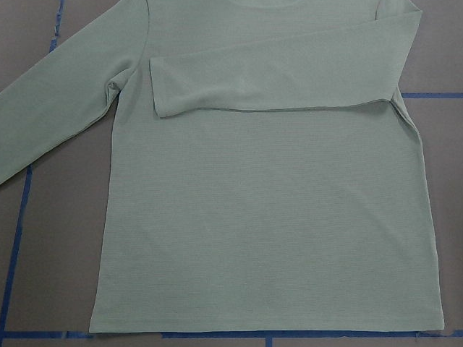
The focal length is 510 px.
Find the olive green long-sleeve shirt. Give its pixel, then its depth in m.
(312, 105), 0.888 m
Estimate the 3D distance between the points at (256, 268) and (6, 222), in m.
0.411
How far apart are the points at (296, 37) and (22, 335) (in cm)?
66.3
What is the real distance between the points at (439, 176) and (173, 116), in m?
0.466
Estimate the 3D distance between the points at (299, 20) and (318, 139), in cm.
24.3
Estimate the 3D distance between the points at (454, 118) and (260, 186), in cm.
36.3
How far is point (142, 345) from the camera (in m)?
0.750
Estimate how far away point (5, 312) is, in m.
0.764
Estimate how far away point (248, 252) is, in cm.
79.7
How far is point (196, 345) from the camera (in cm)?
74.9
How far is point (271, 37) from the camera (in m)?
0.934
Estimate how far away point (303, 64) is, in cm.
91.5
